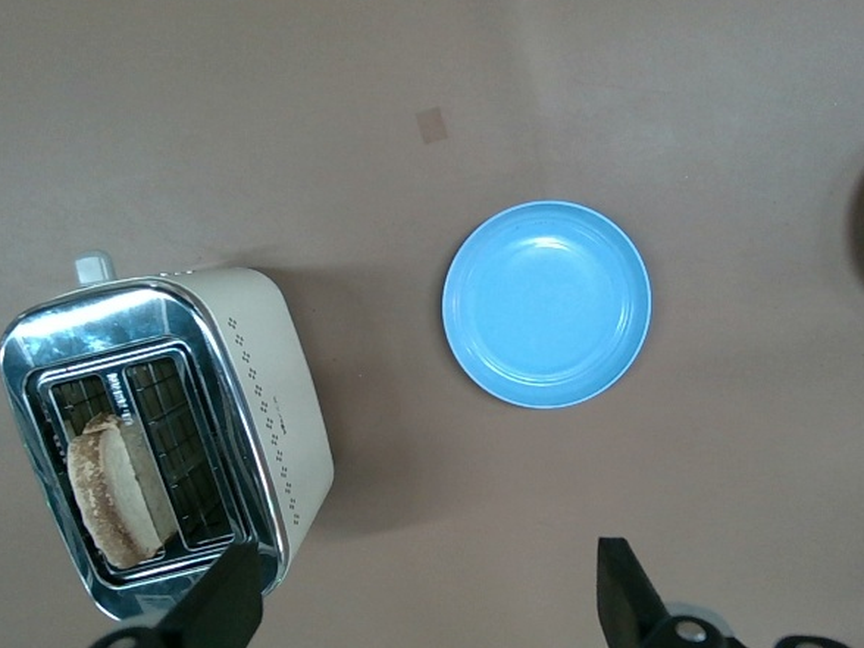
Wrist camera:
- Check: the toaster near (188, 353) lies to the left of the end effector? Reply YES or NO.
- YES.
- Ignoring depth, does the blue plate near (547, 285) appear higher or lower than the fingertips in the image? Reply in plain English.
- The blue plate near (547, 285) is higher in the image.
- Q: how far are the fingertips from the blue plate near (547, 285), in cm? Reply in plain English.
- Measured from the fingertips, the blue plate near (547, 285) is 41.4 centimetres away.
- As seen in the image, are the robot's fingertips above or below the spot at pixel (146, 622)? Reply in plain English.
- In the image, the robot's fingertips are above the spot at pixel (146, 622).
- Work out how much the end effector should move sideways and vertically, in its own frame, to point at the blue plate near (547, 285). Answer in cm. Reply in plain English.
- In the gripper's frame, pointing the fingers straight at the blue plate near (547, 285) calls for a shift of 8.5 centimetres to the right and 7.7 centimetres up.
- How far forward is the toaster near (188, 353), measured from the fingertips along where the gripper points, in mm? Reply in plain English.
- Looking down the gripper's axis, the fingertips are behind the toaster near (188, 353) by 222 millimetres.
